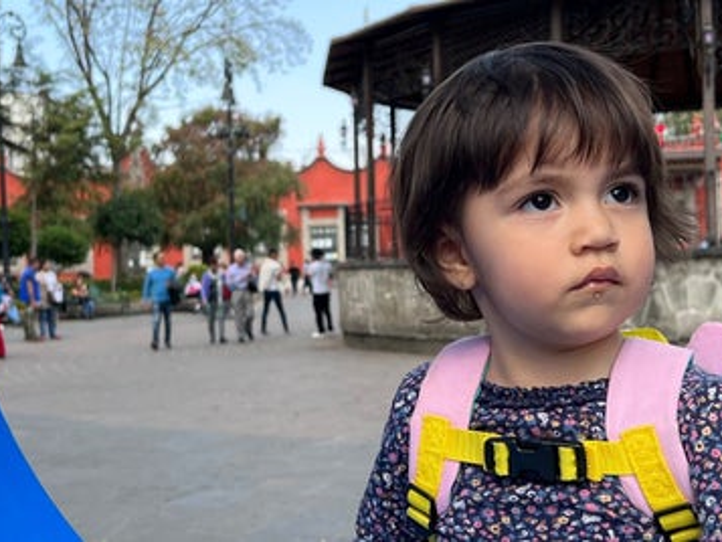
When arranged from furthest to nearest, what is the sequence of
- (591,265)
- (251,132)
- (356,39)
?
(251,132) > (356,39) > (591,265)

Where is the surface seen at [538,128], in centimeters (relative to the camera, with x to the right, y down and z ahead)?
(21, -17, 129)

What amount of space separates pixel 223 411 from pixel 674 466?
6931 millimetres

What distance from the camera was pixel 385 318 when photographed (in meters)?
13.3

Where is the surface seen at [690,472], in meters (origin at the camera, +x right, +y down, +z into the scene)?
(0.39, 0.24, 1.26)

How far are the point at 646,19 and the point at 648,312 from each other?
3402 mm

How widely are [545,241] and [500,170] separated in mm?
108

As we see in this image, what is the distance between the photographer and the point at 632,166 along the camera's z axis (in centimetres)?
131

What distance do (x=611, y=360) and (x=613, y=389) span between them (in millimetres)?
66

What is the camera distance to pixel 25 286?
57.8 feet

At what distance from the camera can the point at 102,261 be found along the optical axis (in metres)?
45.6

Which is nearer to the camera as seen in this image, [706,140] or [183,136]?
[706,140]

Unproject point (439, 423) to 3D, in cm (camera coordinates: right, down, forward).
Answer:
(10, 20, 140)

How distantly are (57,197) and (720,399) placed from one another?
35088mm

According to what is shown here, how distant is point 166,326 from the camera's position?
50.9ft

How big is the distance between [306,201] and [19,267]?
39.3ft

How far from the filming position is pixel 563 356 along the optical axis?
4.51 ft

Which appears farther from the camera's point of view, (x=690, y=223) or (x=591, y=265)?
(x=690, y=223)

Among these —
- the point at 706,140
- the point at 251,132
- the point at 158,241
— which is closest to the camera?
the point at 706,140

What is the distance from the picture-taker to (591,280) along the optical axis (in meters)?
1.26

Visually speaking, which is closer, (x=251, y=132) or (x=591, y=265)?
(x=591, y=265)

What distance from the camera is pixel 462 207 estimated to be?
1364mm

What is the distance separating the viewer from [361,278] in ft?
45.2
